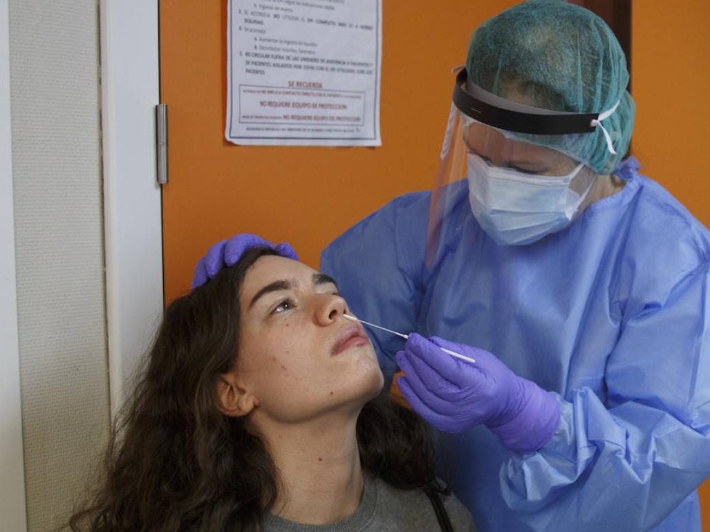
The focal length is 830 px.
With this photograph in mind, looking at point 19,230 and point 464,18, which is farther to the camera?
point 464,18

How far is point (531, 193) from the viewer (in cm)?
136

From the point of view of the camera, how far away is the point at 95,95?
159cm

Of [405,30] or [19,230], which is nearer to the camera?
[19,230]

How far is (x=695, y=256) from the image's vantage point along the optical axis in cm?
135

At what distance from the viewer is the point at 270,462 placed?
4.70 feet

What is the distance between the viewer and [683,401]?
125 centimetres

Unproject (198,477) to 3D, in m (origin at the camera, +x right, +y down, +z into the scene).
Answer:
(-0.27, 0.36, 1.41)

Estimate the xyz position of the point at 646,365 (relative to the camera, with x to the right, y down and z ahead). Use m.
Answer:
(0.45, 0.15, 1.29)

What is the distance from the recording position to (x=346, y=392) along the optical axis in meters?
1.34

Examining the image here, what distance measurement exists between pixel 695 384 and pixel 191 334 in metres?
0.84

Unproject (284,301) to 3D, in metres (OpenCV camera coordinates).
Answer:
(-0.12, 0.06, 1.45)

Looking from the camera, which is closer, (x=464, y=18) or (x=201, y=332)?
(x=201, y=332)

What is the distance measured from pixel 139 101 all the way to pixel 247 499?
30.9 inches

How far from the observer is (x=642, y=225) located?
1.40 m

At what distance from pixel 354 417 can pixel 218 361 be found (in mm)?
253

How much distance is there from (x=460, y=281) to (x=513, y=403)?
391 mm

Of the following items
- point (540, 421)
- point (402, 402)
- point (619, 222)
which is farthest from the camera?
point (402, 402)

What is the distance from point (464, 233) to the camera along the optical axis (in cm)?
158

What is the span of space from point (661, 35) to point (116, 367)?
164 cm

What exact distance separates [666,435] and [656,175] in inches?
48.7

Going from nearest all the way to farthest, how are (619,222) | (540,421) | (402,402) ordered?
(540,421)
(619,222)
(402,402)

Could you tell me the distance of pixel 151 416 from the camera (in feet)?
4.88
